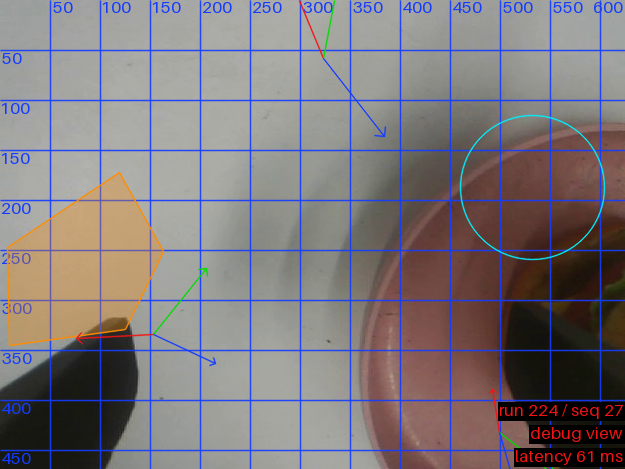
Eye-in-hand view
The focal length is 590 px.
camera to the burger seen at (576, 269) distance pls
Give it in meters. Roughly 0.228 meters.
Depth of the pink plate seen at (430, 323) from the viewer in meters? Roughly 0.233 meters.
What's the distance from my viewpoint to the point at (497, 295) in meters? Roughly 0.234 meters.
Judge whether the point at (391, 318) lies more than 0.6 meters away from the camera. No.
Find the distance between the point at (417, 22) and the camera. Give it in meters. Roughly 0.214 meters.
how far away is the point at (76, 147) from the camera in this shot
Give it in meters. Roughly 0.218 meters.
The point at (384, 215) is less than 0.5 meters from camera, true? Yes.
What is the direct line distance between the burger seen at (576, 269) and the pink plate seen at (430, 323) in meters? Roughly 0.059 meters.
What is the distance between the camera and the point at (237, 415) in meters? Roughly 0.248 meters.
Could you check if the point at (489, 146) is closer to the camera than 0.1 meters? No.
